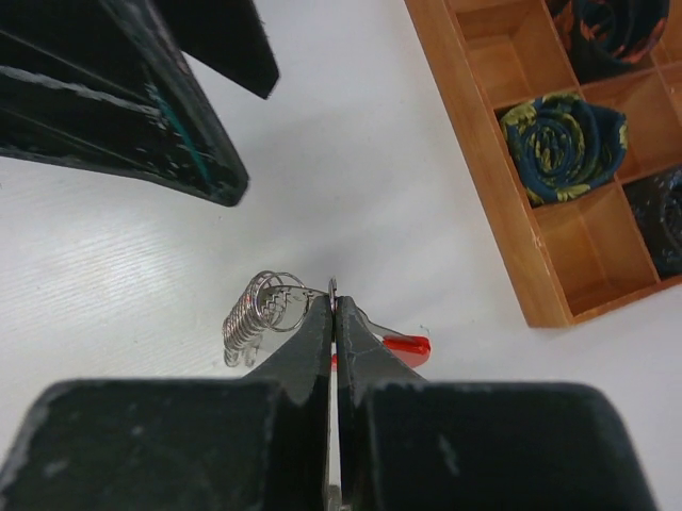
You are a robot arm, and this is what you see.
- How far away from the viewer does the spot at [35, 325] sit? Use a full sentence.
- Along the camera's viewing axis, the spot at [35, 325] is 11in out.
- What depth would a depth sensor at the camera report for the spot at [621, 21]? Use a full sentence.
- From the viewpoint of this photo, the spot at [621, 21] is 13in away.
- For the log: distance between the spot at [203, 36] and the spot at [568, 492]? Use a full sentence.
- distance from the spot at [203, 36] to the spot at [568, 492] is roughly 8in
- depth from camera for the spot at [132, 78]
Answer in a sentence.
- The distance from the camera to the spot at [132, 78] comes out to 4in.
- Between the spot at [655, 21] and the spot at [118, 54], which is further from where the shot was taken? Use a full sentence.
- Checking the spot at [118, 54] against the spot at [655, 21], the farther from the camera turns out to be the spot at [655, 21].
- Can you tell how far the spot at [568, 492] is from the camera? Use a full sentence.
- The estimated depth of the spot at [568, 492] from the camera is 1in.
